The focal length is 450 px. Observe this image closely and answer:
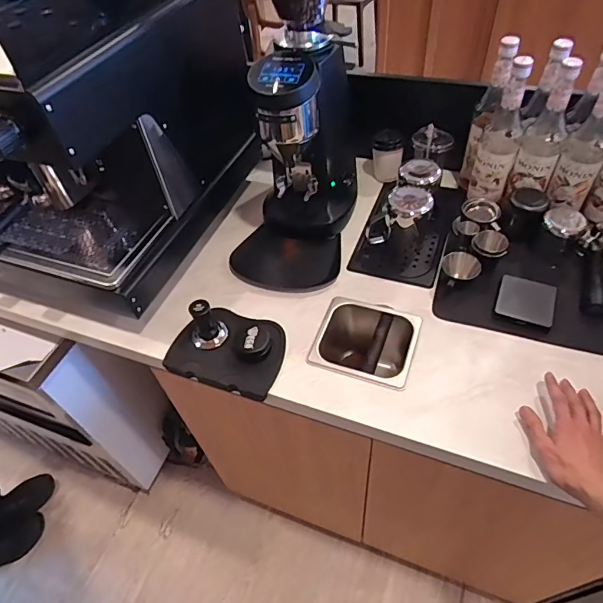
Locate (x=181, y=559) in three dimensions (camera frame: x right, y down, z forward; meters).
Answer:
(-0.367, 0.791, 1.365)

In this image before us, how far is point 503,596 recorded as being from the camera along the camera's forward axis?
45.60 inches

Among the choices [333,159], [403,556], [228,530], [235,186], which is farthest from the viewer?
[228,530]

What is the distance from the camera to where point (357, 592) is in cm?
129.2

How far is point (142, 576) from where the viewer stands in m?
1.336

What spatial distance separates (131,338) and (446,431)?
56.9 centimetres

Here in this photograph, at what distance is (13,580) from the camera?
4.446ft

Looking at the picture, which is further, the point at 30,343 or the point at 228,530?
the point at 228,530

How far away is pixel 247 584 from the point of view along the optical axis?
132.9cm

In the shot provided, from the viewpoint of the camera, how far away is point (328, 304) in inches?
33.73

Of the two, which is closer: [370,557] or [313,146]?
[313,146]

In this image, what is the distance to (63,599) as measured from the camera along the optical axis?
1315mm

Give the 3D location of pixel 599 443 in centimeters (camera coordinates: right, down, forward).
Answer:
(40.6, 19.3, 60.7)

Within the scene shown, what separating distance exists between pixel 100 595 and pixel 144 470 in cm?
37.5

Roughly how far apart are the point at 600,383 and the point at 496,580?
706mm

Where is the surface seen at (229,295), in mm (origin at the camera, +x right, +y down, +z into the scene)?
(-141, -11, 873)

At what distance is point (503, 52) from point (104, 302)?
90.8cm

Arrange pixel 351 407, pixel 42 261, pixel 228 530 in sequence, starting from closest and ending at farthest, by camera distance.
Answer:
pixel 351 407 < pixel 42 261 < pixel 228 530

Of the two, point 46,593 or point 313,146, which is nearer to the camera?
point 313,146

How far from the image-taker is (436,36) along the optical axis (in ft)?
8.010

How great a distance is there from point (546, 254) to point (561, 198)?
121 millimetres

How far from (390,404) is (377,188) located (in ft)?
1.882

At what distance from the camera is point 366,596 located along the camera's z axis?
128.1cm
